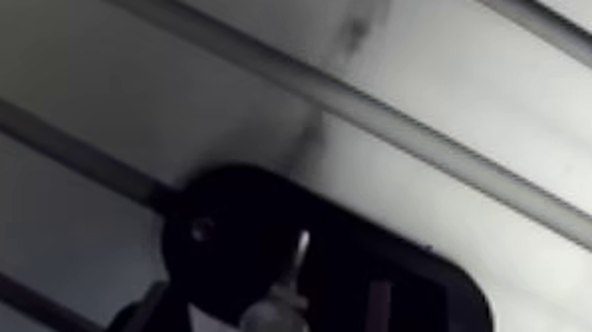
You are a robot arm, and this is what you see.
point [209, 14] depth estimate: 0.220 m
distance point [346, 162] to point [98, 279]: 0.085 m
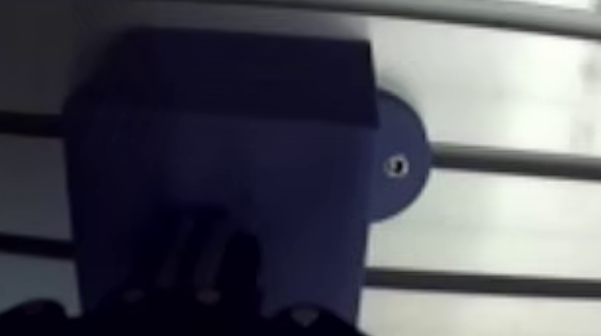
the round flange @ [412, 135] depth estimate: 0.232 m
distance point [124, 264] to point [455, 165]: 0.119 m
